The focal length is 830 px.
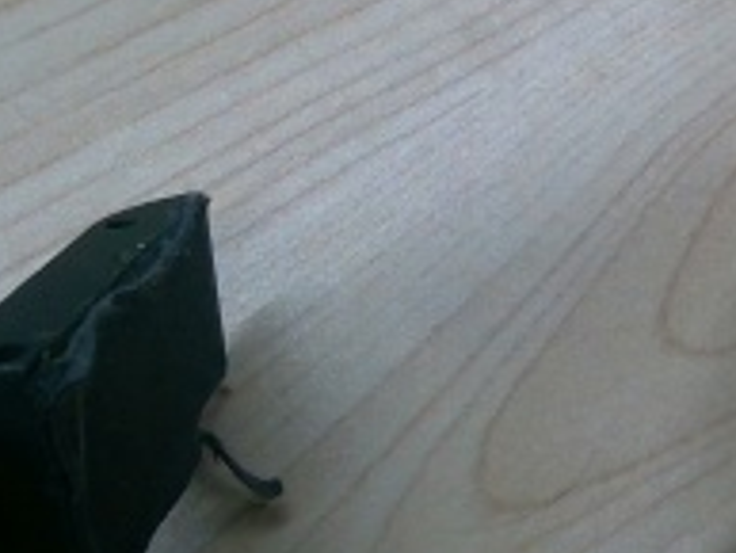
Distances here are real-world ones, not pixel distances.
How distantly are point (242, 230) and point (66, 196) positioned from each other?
25 millimetres

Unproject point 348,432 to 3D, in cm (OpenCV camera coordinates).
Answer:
(-0.2, 1.8, 9.9)

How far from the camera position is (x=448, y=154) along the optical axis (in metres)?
0.113

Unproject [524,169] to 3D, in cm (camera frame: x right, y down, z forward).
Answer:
(2.1, -1.5, 11.1)

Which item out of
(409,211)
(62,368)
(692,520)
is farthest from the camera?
(409,211)

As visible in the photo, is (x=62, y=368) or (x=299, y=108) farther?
(x=299, y=108)

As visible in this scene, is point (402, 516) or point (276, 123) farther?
point (276, 123)

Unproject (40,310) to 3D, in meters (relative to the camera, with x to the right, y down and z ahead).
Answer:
(-0.026, 0.003, 0.071)

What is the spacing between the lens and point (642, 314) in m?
0.101

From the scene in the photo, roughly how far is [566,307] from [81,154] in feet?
0.228

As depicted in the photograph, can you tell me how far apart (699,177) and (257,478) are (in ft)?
0.226

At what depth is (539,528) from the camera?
92 millimetres

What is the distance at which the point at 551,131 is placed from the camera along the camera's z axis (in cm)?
11.3

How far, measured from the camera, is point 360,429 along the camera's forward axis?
99 millimetres

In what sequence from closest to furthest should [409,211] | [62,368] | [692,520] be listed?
[62,368] < [692,520] < [409,211]

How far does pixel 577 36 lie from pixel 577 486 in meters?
0.066

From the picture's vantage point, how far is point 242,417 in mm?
102

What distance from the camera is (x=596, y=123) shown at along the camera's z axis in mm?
113

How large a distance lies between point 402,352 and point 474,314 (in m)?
0.010

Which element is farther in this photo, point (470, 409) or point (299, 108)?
point (299, 108)

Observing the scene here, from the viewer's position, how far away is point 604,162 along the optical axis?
110 millimetres

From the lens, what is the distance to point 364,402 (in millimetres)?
101
